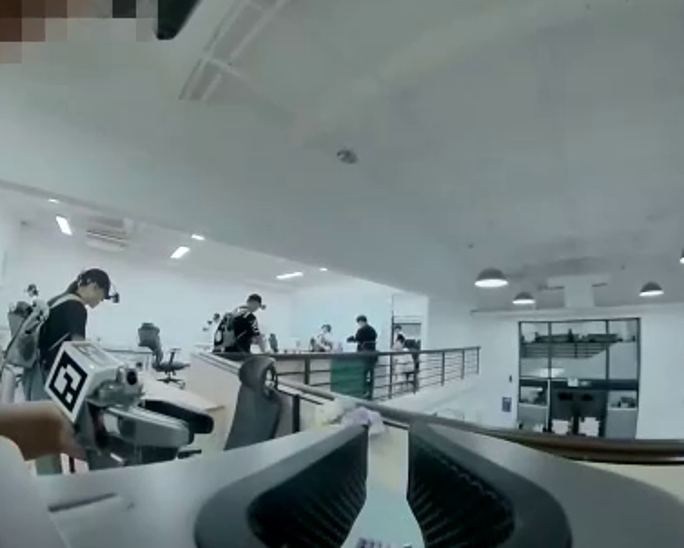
Seen from the camera, the surface at column 387, row 383 lies at a depth of 4.42 m.
The camera sees the surface at column 601, row 218 at a depth of 3.21 m.
Depth comparison of the surface at column 621, row 233 and the surface at column 247, row 478: the farther is the surface at column 621, row 233.
Measured from the camera, the surface at column 361, row 296 is 5.65 m away.
Of the pair the surface at column 541, row 280 and the surface at column 385, row 244, the one farther out is the surface at column 541, row 280.
